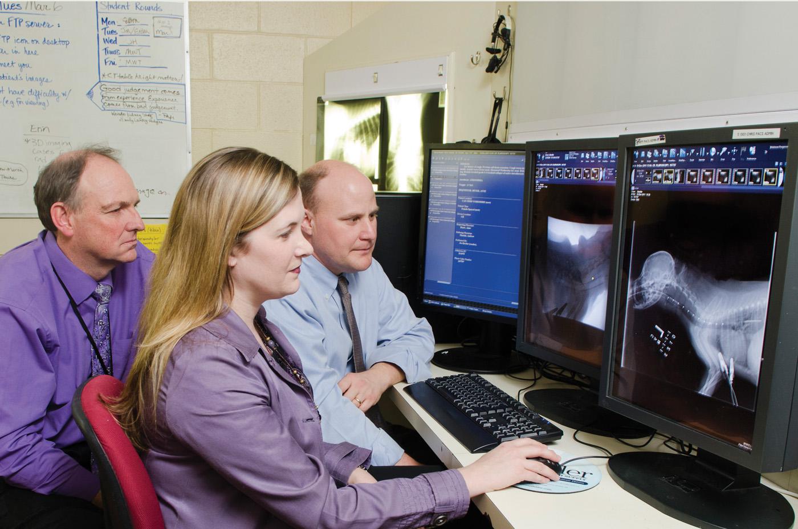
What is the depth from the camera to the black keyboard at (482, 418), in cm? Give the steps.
Edges: (404, 389), (562, 434)
True size across the line of sight ≈ 35.1 cm
Size in the image = √((562 − 404)² + (434 − 389)²) = 164 px
Focal length ≈ 590 px
Depth = focal length × true size ÷ size in the image = 590 × 35.1 ÷ 164 = 126.3 cm
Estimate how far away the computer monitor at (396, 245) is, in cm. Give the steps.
Edges: (419, 193), (415, 312)
True size across the line of sight ≈ 37.9 cm
Size in the image = √((419 − 415)² + (312 − 193)²) = 119 px
Depth = focal length × true size ÷ size in the image = 590 × 37.9 ÷ 119 = 187.9 cm
